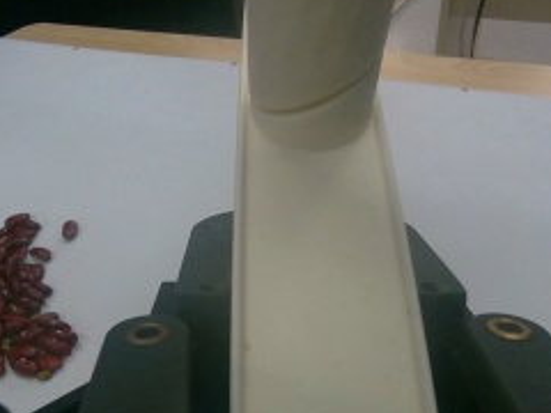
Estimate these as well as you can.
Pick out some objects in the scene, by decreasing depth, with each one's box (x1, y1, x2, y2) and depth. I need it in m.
red bean: [0, 317, 28, 337], 0.239 m
red bean: [37, 337, 71, 356], 0.231 m
red bean: [9, 342, 39, 358], 0.230 m
red bean: [34, 353, 64, 372], 0.224 m
red bean: [7, 358, 39, 376], 0.224 m

